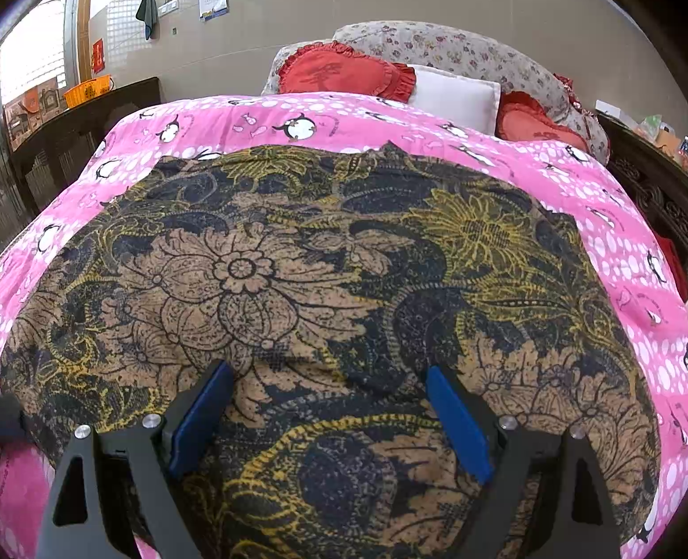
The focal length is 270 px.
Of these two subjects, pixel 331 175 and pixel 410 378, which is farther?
pixel 331 175

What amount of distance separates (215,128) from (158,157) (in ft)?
0.269

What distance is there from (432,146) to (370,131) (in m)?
0.065

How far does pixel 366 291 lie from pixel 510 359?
8.4 centimetres

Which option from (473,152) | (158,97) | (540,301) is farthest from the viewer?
(158,97)

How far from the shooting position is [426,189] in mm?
193

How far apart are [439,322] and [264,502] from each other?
4.36 inches

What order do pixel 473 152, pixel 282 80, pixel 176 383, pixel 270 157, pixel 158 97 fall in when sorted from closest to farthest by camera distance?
pixel 176 383
pixel 270 157
pixel 473 152
pixel 282 80
pixel 158 97

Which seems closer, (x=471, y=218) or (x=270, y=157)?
(x=471, y=218)

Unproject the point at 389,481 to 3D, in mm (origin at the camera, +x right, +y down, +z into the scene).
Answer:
(17, 71, 77)

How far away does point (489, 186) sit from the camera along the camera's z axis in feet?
0.656

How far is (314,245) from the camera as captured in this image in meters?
0.152

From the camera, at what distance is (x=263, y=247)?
149 millimetres

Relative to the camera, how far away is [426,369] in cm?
11.1

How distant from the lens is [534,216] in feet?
0.605

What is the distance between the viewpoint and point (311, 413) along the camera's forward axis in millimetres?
96

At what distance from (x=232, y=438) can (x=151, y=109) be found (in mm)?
517

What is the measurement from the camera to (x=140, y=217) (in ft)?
0.553

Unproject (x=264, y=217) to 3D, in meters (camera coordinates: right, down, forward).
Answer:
(-0.050, -0.040, 0.166)

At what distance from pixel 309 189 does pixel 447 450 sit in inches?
7.01

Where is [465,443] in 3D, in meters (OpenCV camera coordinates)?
(0.041, 0.053, 0.071)

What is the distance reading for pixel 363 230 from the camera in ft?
0.536

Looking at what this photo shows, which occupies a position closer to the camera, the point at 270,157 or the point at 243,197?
the point at 243,197
